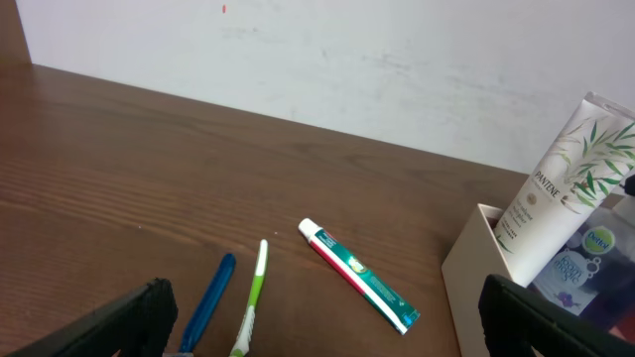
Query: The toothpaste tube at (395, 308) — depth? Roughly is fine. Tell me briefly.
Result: Close to 29 centimeters.
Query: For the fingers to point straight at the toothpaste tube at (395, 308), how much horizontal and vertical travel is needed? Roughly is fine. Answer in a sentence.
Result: Shift 7 centimeters right and 16 centimeters down.
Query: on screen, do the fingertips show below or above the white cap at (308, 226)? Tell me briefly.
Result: In the image, the fingertips are below the white cap at (308, 226).
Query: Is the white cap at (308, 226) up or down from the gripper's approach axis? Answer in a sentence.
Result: Shift down.
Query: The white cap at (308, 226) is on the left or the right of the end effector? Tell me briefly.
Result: Confirmed: left.
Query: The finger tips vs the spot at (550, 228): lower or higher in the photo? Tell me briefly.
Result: The finger tips are lower in the photo.
